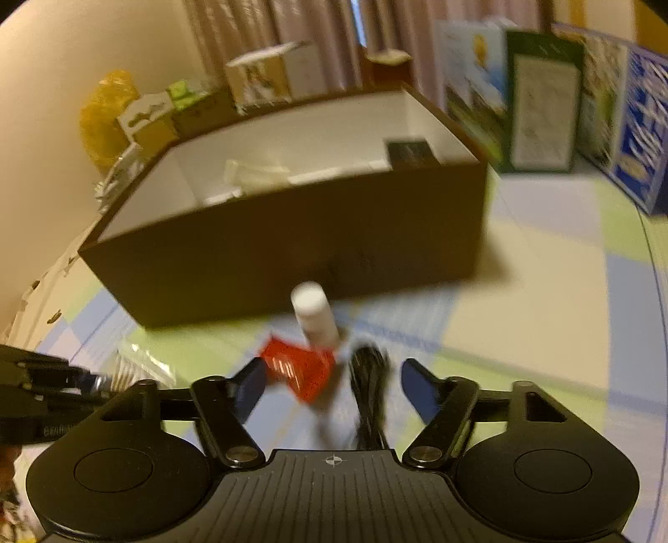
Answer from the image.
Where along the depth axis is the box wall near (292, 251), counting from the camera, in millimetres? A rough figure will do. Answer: Roughly 224 mm from the viewpoint.
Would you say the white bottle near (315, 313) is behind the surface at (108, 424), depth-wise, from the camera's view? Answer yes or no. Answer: Yes.
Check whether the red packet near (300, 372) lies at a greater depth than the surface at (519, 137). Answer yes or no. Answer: No.
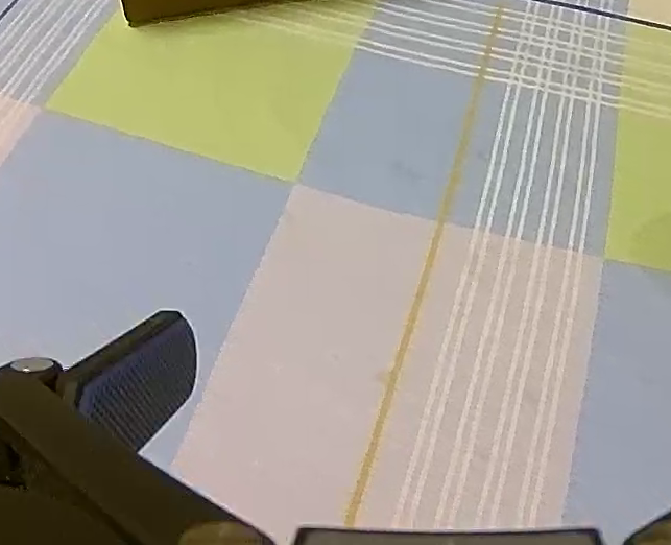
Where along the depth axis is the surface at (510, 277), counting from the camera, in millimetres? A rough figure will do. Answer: Roughly 336 mm from the viewpoint.
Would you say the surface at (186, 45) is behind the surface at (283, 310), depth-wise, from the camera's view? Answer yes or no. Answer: Yes.
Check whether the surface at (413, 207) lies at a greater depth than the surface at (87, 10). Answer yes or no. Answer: No.
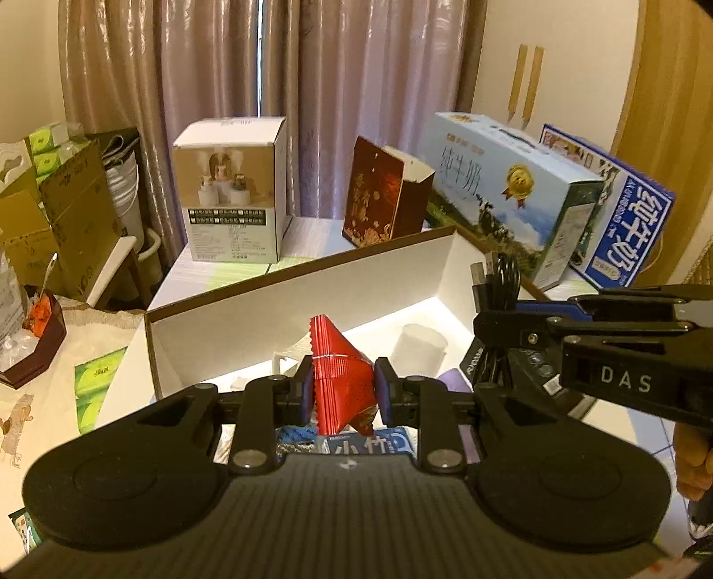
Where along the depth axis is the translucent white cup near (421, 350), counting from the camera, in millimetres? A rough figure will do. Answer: Roughly 377 mm from the viewpoint.
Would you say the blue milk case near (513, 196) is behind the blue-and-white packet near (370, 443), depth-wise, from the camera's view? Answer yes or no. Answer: Yes.
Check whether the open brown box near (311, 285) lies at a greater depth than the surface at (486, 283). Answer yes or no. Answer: Yes.
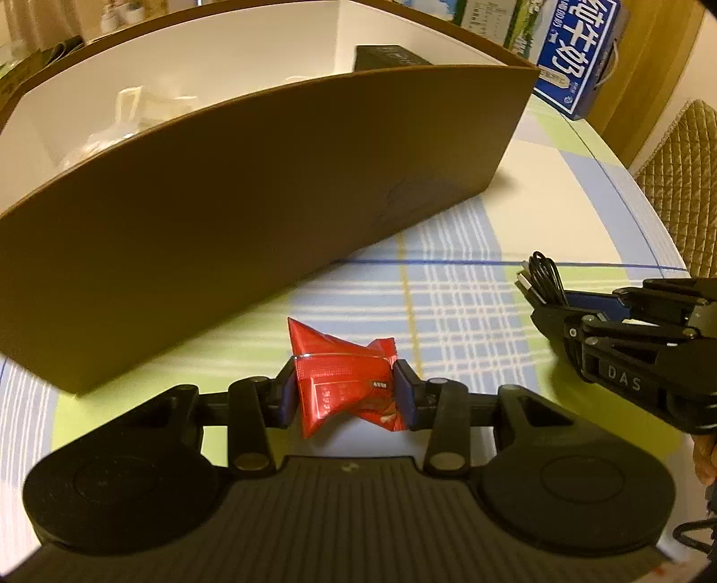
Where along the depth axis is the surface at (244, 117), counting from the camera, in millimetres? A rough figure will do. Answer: Roughly 94 mm from the viewpoint.
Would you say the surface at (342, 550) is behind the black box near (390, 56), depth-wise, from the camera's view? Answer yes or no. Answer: No.
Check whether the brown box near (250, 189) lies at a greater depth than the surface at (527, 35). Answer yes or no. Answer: No.
